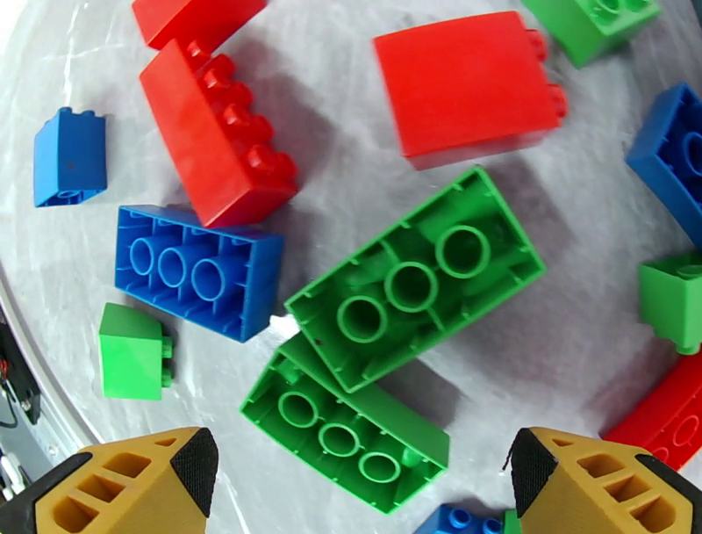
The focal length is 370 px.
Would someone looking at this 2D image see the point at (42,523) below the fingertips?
yes
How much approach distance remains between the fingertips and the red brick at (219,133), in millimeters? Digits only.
39
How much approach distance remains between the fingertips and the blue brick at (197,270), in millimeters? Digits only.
39
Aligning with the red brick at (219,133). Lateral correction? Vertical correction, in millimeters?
left: 40 and up: 76
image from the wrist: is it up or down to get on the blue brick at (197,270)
up
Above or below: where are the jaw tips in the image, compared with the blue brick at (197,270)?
below
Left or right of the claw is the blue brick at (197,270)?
left
